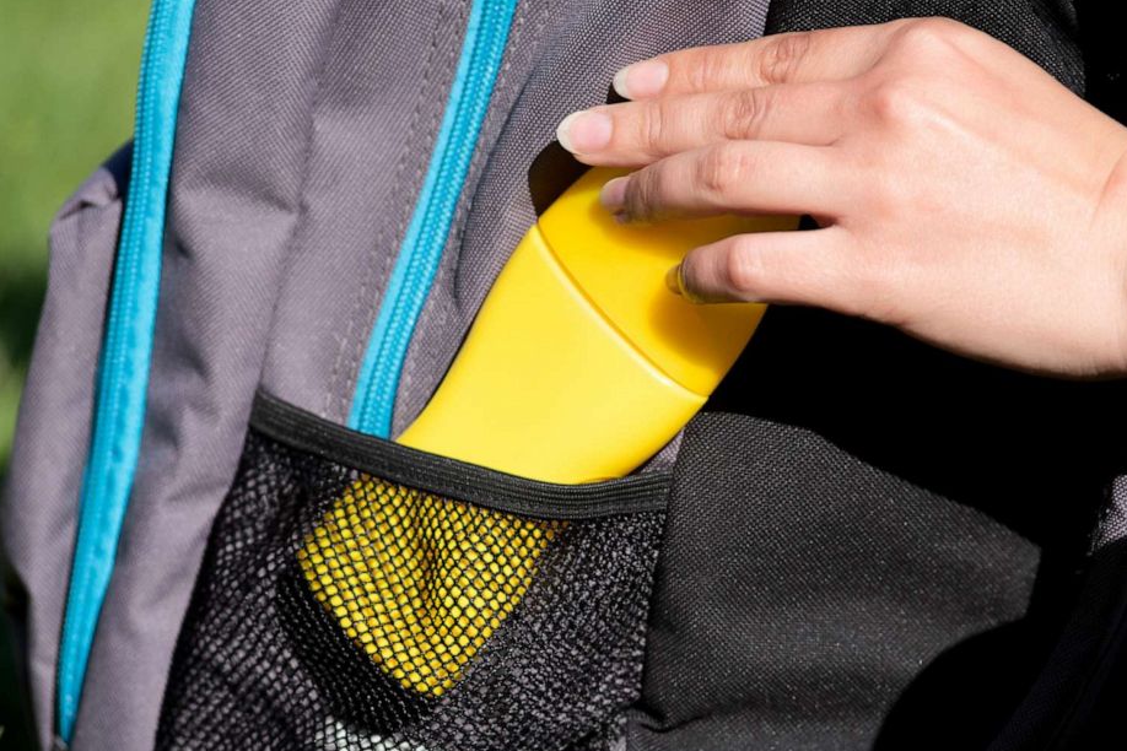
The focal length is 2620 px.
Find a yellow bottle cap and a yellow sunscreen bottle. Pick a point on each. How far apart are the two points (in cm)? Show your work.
Yellow bottle cap: at (641, 276), depth ~ 72.1 cm
Yellow sunscreen bottle: at (535, 419), depth ~ 73.2 cm
Difference in the image plane ~ 4.9 cm
Depth difference = 73.2 - 72.1 = 1.1 cm
Distance = sqrt(difference in the image plane**2 + depth difference**2) = sqrt(4.9**2 + 1.1**2) = 5.0 cm
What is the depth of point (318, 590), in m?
0.733
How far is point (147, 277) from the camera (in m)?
0.729
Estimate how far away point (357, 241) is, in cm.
74.8
